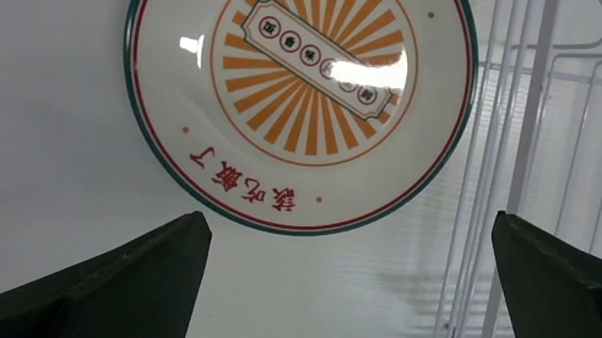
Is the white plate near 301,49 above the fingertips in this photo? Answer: Yes.
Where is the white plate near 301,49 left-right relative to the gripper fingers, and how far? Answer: It comes to 33 mm to the left.
